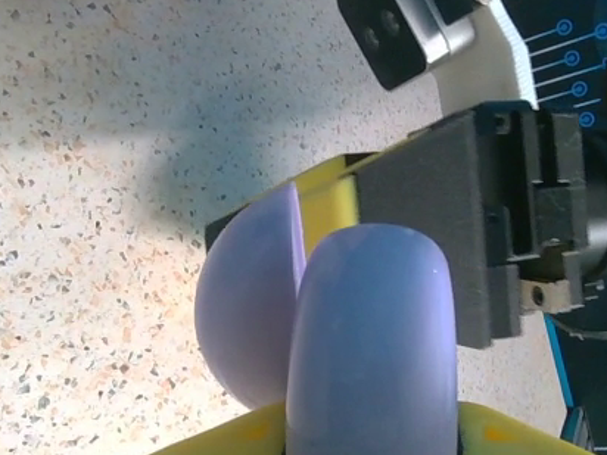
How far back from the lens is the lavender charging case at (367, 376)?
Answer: 6.1 centimetres or so.
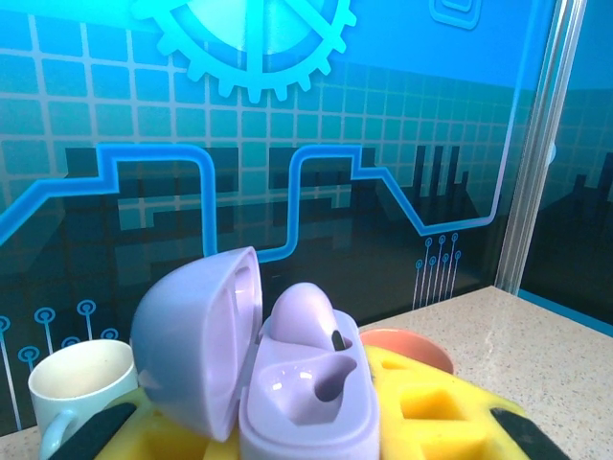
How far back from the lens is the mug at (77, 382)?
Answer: 34.5 centimetres or so.
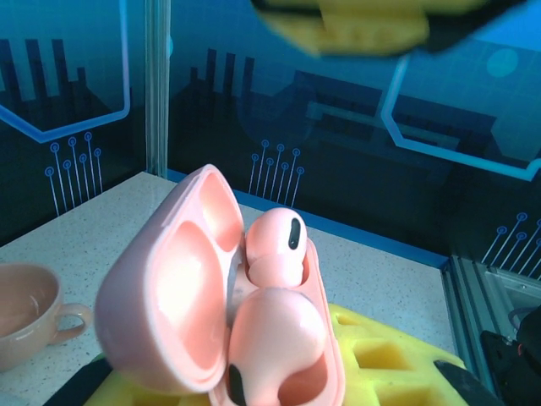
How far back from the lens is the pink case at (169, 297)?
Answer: 5.1 centimetres or so.
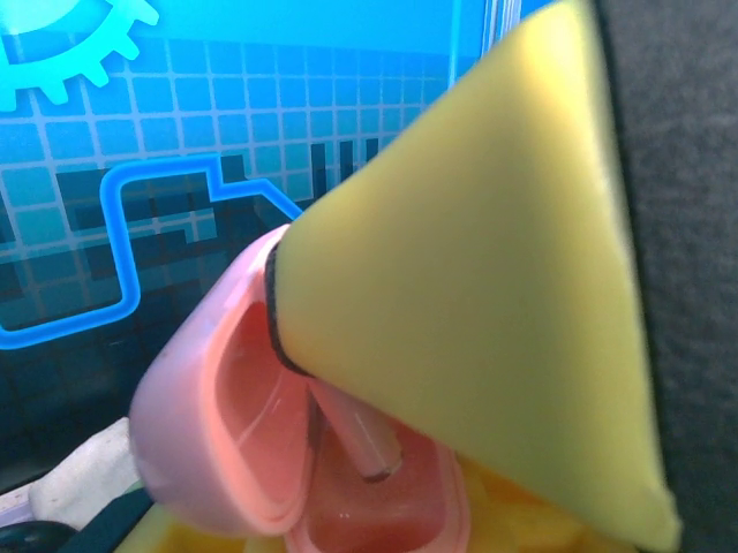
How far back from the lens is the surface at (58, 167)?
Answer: 38.5 centimetres or so.
